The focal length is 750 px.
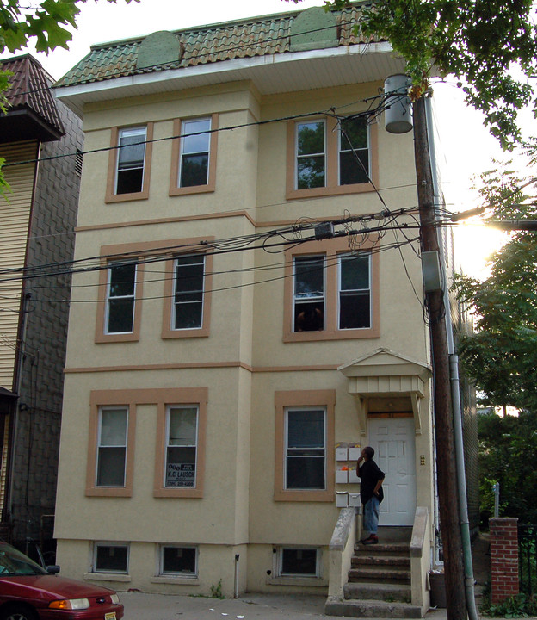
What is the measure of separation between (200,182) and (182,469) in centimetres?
616

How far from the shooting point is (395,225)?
15.3 meters

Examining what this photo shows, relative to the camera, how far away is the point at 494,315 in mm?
17078

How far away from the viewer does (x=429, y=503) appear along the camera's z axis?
549 inches

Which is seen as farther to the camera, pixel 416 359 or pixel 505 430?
pixel 505 430

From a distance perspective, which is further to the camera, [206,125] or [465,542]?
[206,125]

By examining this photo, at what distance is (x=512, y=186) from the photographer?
1900cm

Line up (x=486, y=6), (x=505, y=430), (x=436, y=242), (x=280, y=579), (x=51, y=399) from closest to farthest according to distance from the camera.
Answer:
(x=486, y=6) → (x=436, y=242) → (x=280, y=579) → (x=51, y=399) → (x=505, y=430)

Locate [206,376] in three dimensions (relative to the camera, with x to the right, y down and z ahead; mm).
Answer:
(-1249, 1353, 15141)

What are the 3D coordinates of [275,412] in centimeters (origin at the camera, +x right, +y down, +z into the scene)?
(15, 209, 1528)

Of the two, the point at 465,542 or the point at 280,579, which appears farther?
the point at 280,579

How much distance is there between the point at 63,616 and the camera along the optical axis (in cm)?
948

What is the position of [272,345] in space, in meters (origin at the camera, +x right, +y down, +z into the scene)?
(0.08, 0.75, 15.63)

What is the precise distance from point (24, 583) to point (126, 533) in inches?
197

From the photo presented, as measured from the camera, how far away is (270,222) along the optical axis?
16.2m

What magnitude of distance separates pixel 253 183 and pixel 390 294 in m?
3.94

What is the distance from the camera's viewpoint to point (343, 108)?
16.3m

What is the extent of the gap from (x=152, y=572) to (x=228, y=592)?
162 cm

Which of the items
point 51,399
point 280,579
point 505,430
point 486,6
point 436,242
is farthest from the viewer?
point 505,430

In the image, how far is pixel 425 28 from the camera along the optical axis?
32.0 ft

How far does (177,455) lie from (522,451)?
10667 mm

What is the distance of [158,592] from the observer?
14.3 metres

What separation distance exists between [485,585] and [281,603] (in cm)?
359
